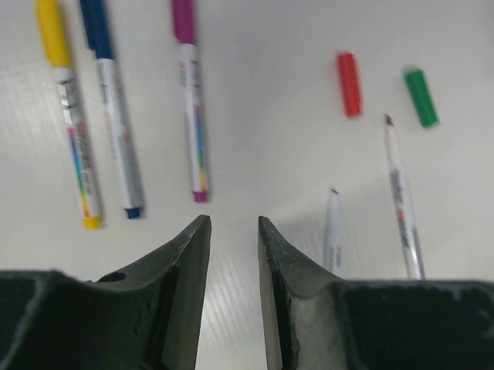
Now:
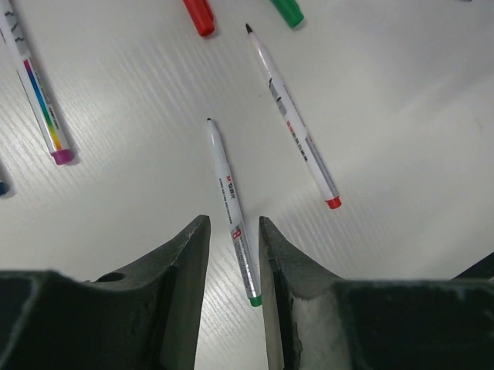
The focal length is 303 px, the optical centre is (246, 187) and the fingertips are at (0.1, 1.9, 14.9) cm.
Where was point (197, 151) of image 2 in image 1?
[316, 217]
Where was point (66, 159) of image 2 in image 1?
[203, 199]
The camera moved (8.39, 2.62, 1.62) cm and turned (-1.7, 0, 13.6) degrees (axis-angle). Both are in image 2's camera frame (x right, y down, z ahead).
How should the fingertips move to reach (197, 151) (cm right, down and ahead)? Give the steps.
Same point in image 1: (316, 217)
Lens distortion: small
Without the rotation = (316, 217) rotated by (1.7, 0, -13.6) degrees = (320, 191)
Shift in x = 320 - 197 = 123 px
Pixels from centre = 320 - 246 = 74 px
Depth = (focal length × move right - pixels from centre × move ahead) / shift = (303 × 8.39 - 74 × 1.62) / 123 = (2542.17 - 119.88) / 123 = 2422.29 / 123 = 19.7 cm
Right of the camera = (x - centre x) × depth / focal length = (197 - 246) × 19.7 / 303 = -3.2 cm
Down from the camera = (y - centre y) × depth / focal length = (151 - 187) × 19.7 / 303 = -2.3 cm
Offset = (right, down, depth) - fingertips = (-3.2, -2.3, 19.7) - (0.1, 1.9, 14.9) = (-3.3, -4.2, 4.8) cm
Is that point where the fingertips would close? no
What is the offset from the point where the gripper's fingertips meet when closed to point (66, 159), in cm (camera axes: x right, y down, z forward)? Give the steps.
Same point in image 1: (203, 199)
Lens distortion: small
Without the rotation = (203, 199) rotated by (1.7, 0, -13.6) degrees = (206, 200)
Shift in x = 206 - 66 = 140 px
Pixels from centre = 206 - 246 = -40 px
Depth = (focal length × move right - pixels from centre × move ahead) / shift = (303 × 8.39 - (-40) × 1.62) / 140 = (2542.17 - (-64.8)) / 140 = 2606.97 / 140 = 18.6 cm
Right of the camera = (x - centre x) × depth / focal length = (66 - 246) × 18.6 / 303 = -11.0 cm
Down from the camera = (y - centre y) × depth / focal length = (159 - 187) × 18.6 / 303 = -1.7 cm
Offset = (right, down, depth) - fingertips = (-11.0, -1.7, 18.6) - (0.1, 1.9, 14.9) = (-11.1, -3.6, 3.7) cm
Is that point where the fingertips would close? no
